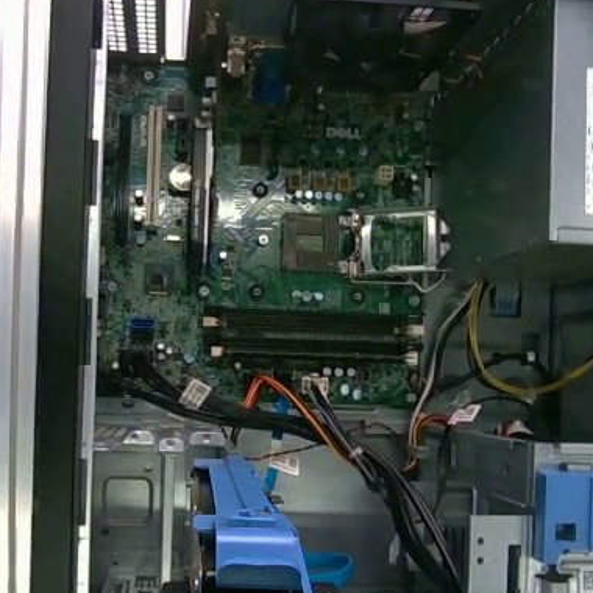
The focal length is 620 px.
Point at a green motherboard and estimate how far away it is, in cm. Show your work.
Location: (305, 161)
Edge pixels: (253, 370), (272, 105)
Size in pixels = sqrt((272 - 253)^2 + (370 - 105)^2) = 266 px
Real size ≈ 19.8 cm
Distance = focal length * real size / size in pixels = 620 * 19.8 / 266 = 46.2 cm
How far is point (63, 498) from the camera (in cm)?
28.9
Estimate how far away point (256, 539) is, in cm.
13.2
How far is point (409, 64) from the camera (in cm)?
38.2
